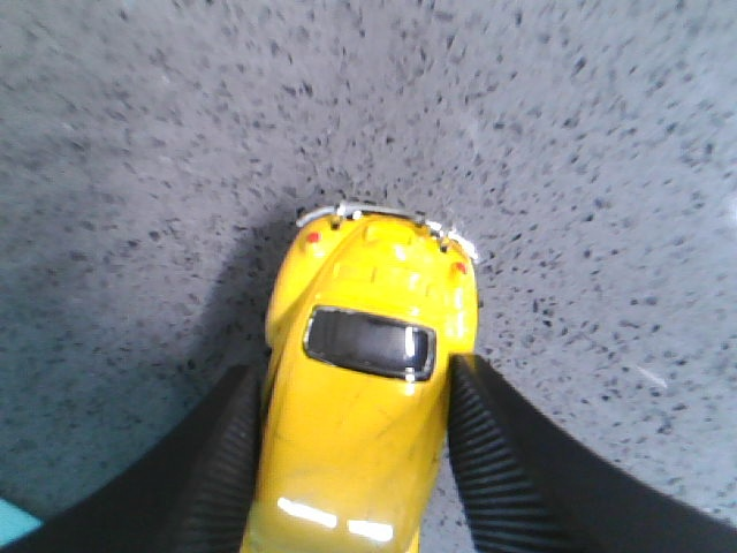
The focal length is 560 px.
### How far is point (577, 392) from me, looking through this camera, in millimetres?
159 millimetres

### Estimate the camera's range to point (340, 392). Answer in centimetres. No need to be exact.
11 centimetres

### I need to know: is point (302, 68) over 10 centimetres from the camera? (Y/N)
Y

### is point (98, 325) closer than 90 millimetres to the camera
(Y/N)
N

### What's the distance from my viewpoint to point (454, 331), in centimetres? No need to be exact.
12 centimetres

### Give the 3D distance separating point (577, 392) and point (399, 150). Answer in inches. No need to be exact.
3 inches

